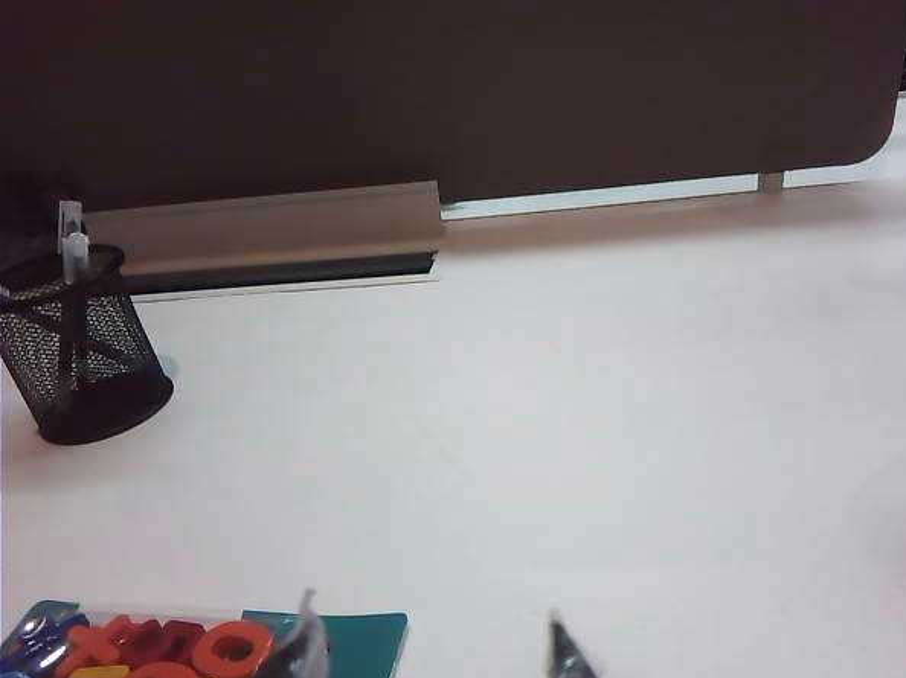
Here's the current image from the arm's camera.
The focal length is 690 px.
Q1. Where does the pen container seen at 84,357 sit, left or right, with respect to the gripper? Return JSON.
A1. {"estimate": "left"}

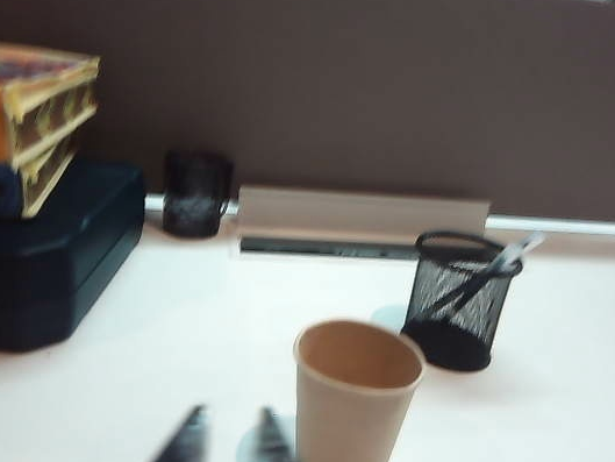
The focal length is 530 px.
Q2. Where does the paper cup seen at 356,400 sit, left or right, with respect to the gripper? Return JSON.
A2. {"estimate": "right"}

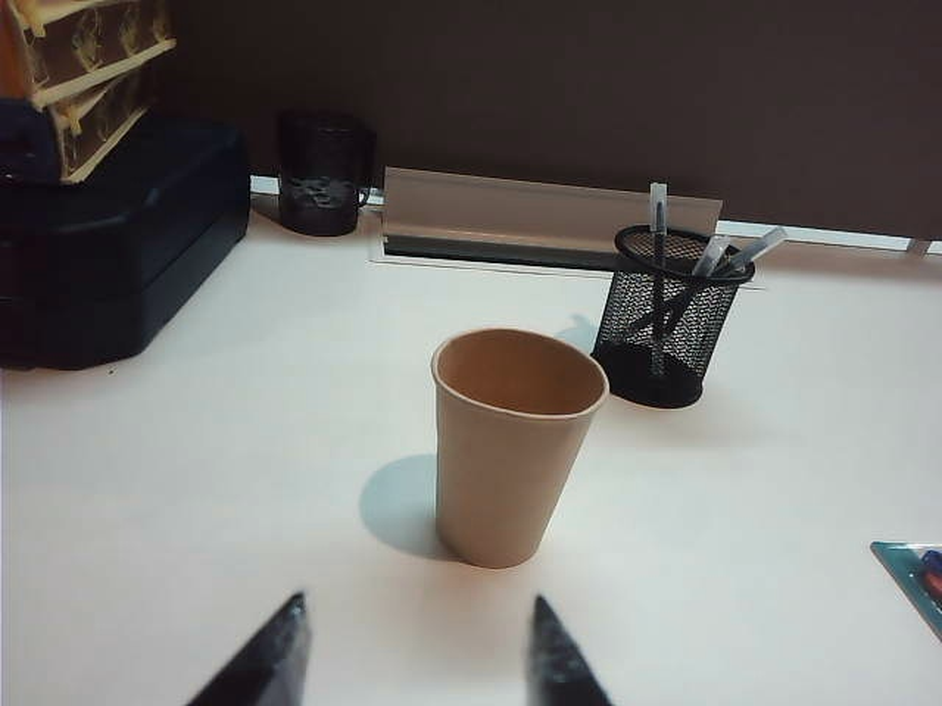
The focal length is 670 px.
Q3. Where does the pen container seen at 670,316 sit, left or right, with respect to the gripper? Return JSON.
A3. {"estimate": "right"}

